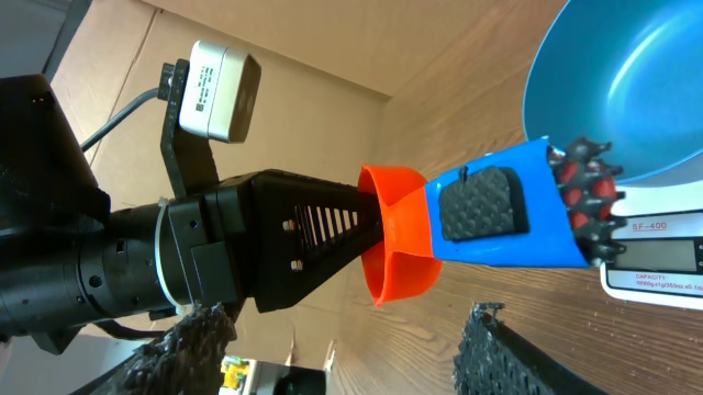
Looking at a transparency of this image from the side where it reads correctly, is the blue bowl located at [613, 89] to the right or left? right
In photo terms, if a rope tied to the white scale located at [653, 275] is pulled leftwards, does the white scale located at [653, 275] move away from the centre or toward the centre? toward the centre
